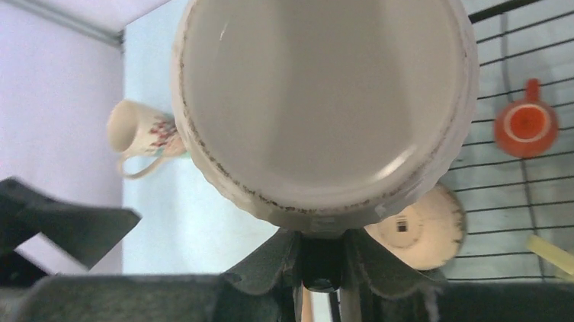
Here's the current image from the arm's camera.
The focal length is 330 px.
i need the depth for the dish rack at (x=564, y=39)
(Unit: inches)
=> 14.7 inches.
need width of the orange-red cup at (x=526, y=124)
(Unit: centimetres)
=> 5.7 centimetres.
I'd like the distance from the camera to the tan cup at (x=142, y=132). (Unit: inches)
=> 21.0 inches.
